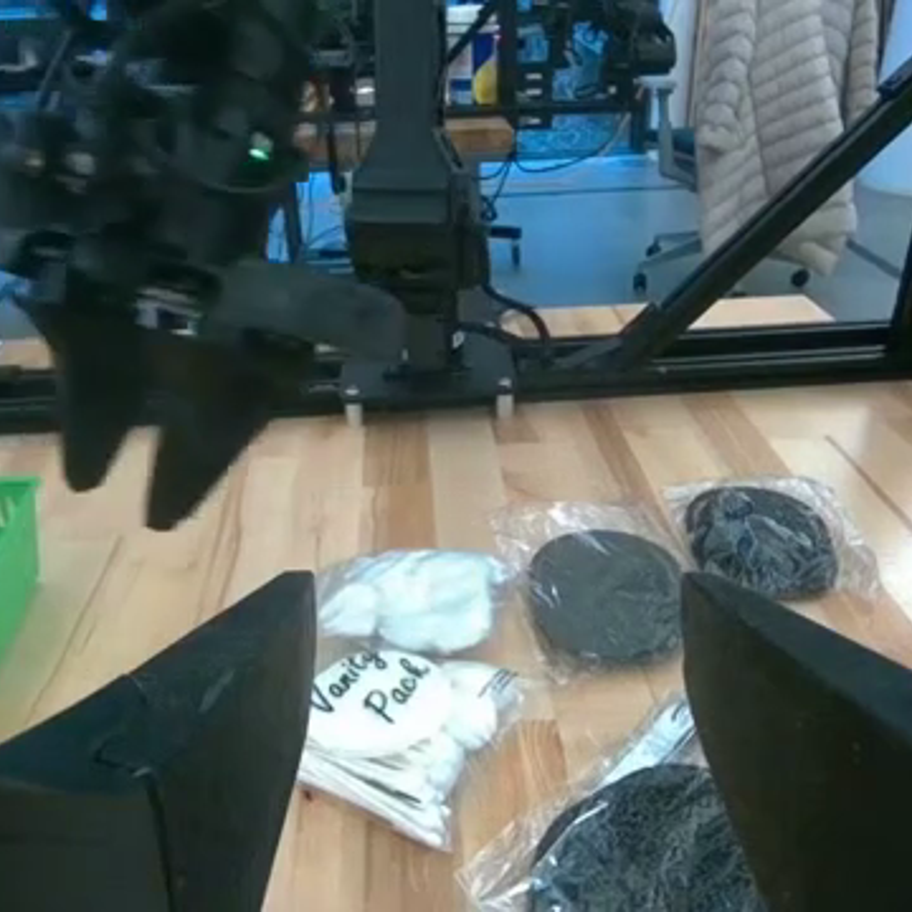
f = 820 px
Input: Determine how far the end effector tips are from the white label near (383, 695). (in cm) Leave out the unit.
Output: 23.3
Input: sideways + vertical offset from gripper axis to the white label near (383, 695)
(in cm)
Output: left: 3.2, then down: 14.4
